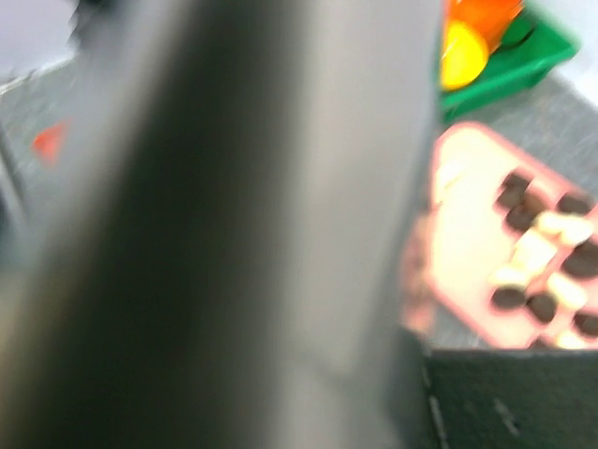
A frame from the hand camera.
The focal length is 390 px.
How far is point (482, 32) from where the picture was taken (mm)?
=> 520 millimetres.
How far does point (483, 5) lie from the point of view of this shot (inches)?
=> 19.5 inches.
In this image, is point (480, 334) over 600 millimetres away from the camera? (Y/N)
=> N.
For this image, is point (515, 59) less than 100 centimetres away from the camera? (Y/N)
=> Y.
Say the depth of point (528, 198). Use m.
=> 0.441 metres.
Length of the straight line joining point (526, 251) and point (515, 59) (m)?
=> 0.303 metres.
